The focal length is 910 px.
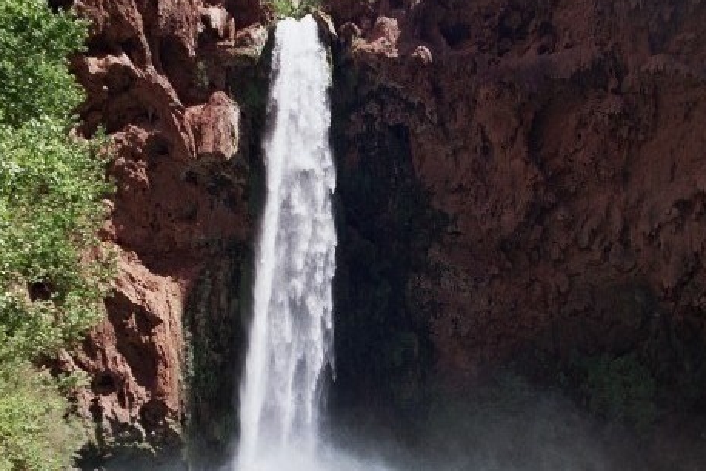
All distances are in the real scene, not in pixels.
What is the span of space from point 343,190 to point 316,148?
2.27 metres

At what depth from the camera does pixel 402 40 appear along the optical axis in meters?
39.5

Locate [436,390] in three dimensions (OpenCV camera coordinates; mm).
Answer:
(3454, 6442, 37889)

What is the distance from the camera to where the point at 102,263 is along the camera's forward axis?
72.0 ft

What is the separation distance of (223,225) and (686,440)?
18.7 metres

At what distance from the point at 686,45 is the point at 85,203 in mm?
23954

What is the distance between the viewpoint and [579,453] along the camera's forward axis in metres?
35.4

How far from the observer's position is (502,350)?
37292 millimetres

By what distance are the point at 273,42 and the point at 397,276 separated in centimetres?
1112

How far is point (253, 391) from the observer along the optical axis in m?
34.7

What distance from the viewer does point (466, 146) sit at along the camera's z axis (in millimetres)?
37871

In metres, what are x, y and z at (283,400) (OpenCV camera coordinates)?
(-2.67, 6.37, 34.86)

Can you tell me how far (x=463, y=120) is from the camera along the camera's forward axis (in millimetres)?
37969

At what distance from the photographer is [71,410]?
28.2 meters

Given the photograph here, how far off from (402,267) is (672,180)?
11.4 meters

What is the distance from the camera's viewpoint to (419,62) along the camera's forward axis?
125 feet

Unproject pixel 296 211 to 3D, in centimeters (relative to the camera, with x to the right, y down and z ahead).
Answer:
(-231, -97, 3677)

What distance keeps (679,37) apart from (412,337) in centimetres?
1554
